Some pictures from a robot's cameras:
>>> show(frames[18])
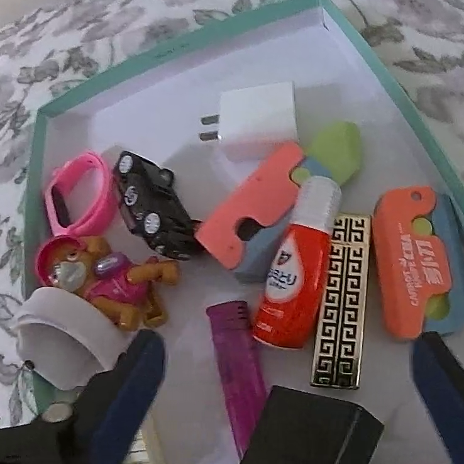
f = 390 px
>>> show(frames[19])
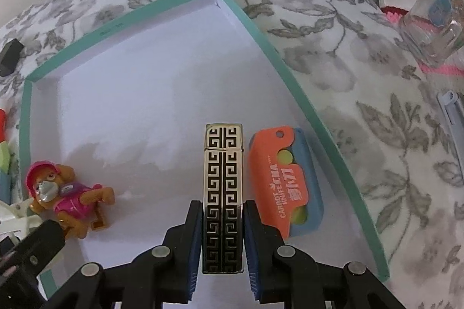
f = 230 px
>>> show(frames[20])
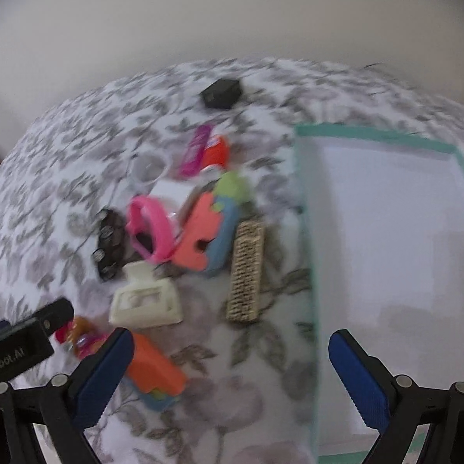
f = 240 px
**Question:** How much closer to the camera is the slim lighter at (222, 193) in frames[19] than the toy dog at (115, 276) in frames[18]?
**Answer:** 0.065 meters.

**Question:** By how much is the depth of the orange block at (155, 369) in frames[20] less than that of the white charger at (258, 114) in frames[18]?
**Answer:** 0.045 meters.

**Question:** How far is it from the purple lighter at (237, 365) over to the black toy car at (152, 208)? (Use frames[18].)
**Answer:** 0.087 meters.

